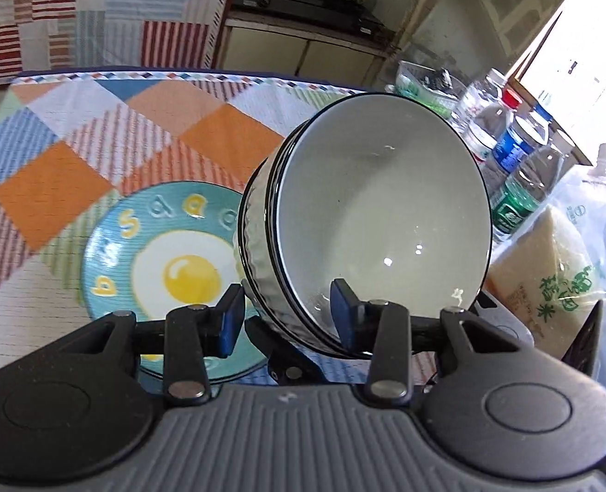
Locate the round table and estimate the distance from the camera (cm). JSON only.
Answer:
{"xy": [50, 184], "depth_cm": 33.1}

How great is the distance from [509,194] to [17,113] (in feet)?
2.439

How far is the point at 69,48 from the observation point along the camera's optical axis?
90.5cm

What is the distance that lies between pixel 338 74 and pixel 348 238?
4.778 ft

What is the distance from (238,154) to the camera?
1.504 feet

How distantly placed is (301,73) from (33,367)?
1514 mm

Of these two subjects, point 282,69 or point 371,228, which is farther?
point 282,69

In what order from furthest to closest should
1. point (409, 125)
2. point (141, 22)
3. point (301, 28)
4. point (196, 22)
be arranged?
point (301, 28)
point (196, 22)
point (141, 22)
point (409, 125)

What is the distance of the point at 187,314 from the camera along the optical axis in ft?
0.307

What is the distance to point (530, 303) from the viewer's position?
1.235 feet

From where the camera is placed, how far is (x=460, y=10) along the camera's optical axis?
0.838m

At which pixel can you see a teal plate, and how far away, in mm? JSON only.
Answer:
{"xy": [170, 257], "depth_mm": 314}

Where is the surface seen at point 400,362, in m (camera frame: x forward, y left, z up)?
(0.072, -0.022, -0.026)

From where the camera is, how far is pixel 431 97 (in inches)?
21.43

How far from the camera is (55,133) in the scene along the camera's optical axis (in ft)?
1.213

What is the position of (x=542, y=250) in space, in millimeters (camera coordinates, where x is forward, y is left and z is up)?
(369, -310, -15)

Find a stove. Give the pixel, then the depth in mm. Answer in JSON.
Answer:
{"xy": [304, 4], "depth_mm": 1140}

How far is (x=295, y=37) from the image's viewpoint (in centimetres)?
120.1

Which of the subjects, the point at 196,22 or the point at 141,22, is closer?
the point at 141,22

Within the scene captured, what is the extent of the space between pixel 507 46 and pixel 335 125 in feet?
3.136
